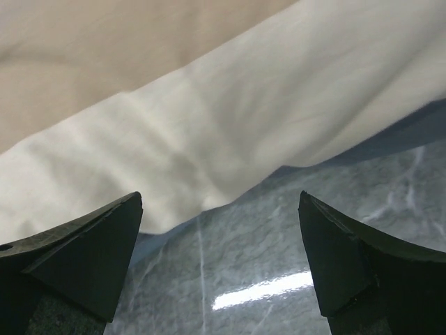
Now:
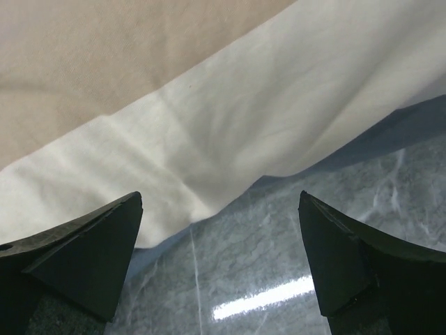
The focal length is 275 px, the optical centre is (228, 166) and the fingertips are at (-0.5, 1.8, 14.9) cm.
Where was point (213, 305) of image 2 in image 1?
[217, 295]
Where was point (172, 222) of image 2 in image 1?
[185, 209]
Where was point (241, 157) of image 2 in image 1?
[265, 143]
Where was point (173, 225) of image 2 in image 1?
[185, 212]
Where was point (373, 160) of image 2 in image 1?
[390, 157]
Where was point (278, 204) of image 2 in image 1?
[289, 196]
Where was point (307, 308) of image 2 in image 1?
[313, 303]
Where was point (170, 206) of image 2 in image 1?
[184, 192]
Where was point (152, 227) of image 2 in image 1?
[164, 213]
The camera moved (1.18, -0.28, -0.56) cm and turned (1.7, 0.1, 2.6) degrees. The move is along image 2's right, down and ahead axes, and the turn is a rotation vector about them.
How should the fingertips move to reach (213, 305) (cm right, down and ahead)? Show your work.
Same point in image 1: (217, 295)
Lens distortion: small
Corrected for the turn = (217, 295) rotated by (-1.7, -0.1, -2.6) degrees = (222, 305)
Disparity in x = 222 - 213 = 9 px, too small to triangulate
Depth ≈ 31.6 cm
Right of the camera = (x - centre x) · depth / focal length = (213 - 228) · 31.6 / 275 = -1.7 cm
Down from the camera = (y - centre y) · depth / focal length = (305 - 166) · 31.6 / 275 = 16.0 cm
From the fingertips = (right, down, depth) - fingertips = (-1.7, 16.0, 31.6) - (-0.5, 1.8, 14.9) = (-1.2, 14.2, 16.7) cm
Between the fingers? no
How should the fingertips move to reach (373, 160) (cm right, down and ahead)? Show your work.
Same point in image 1: (390, 157)
Lens distortion: small
Corrected for the turn = (390, 157) rotated by (-1.7, -0.1, -2.6) degrees = (389, 158)
Disparity in x = 389 - 373 = 16 px
Pixels from centre = 389 - 228 = 161 px
Depth = (focal length · move right - pixels from centre · move ahead) / disparity = (275 · 1.18 - 161 · (-0.56)) / 16 = (324.5 - (-90.16)) / 16 = 414.66 / 16 = 25.9 cm
Right of the camera = (x - centre x) · depth / focal length = (373 - 228) · 25.9 / 275 = 13.7 cm
Down from the camera = (y - centre y) · depth / focal length = (160 - 166) · 25.9 / 275 = -0.6 cm
From the fingertips = (right, down, depth) - fingertips = (13.7, -0.6, 25.9) - (-0.5, 1.8, 14.9) = (14.2, -2.4, 11.0) cm
Between the fingers? no
